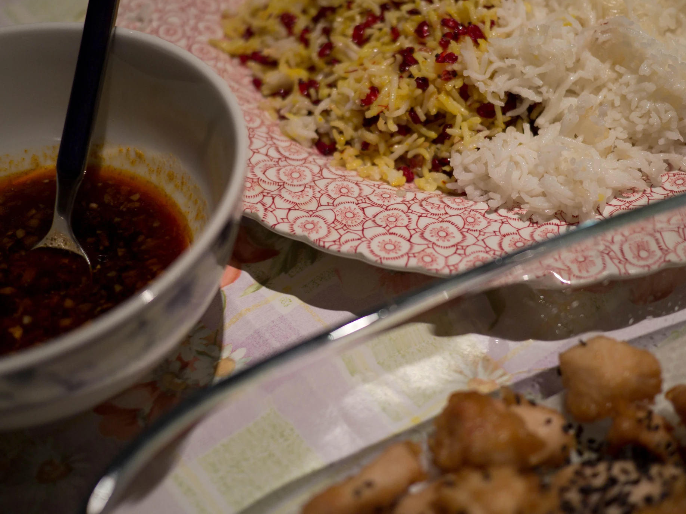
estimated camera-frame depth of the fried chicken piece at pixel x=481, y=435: 24 centimetres.
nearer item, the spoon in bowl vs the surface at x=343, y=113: The spoon in bowl.
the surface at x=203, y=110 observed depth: 30 centimetres.
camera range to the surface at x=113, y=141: 33 centimetres.
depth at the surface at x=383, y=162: 37 centimetres.
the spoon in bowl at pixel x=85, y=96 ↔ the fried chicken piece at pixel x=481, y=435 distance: 18 centimetres.
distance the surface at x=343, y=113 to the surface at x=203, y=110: 10 centimetres.
